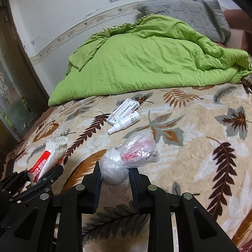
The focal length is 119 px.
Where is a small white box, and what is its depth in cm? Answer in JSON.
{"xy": [123, 110], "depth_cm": 37.6}
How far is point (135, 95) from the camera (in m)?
0.48
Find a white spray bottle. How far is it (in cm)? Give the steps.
Position in the image: (124, 123)
Endpoints: (108, 133), (139, 114)
Size in pixels = √((139 − 108)² + (133 − 114)²) = 36 px
Actual size ≈ 10.2 cm
Distance from the camera = focal length × actual size ÷ size in pixels = 119 × 10.2 ÷ 36 = 33.7 cm
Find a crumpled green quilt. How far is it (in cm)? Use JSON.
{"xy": [145, 58], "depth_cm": 49.6}
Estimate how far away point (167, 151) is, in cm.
22.9
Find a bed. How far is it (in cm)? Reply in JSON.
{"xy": [204, 135], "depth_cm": 21.7}
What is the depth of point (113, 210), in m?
0.17
